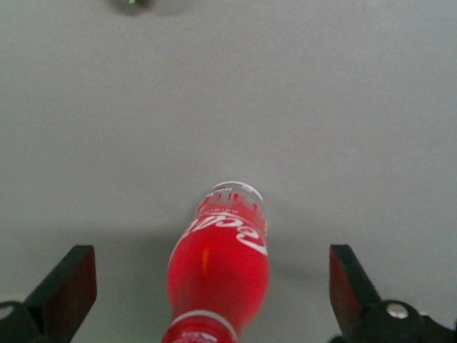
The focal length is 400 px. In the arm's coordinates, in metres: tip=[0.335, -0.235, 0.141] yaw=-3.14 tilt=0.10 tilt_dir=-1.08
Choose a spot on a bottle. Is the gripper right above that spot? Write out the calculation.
Bottle: at (218, 278)
Spot straight below the gripper: (215, 227)
Error right in the picture: about 0.003 m
Error up in the picture: about -0.012 m
Picture right, in the arm's axes = (cos(yaw), sin(yaw)) = (cos(-3.14), sin(-3.14)) = (-1.000, -0.002)
Picture up, in the arm's axes = (-sin(yaw), cos(yaw)) = (0.002, -1.000)
Move = error right * picture right + error up * picture up = 0.003 * (-1.000, -0.002) + (-0.012) * (0.002, -1.000) = (-0.003, 0.012) m
Goal = tip + move = (0.335, -0.235) + (-0.003, 0.012) = (0.332, -0.223) m
Length of the move = sqrt((-0.003)^2 + 0.012^2) = 0.012 m
Lined up (within 0.02 m)? 0.012 < 0.02, so yes
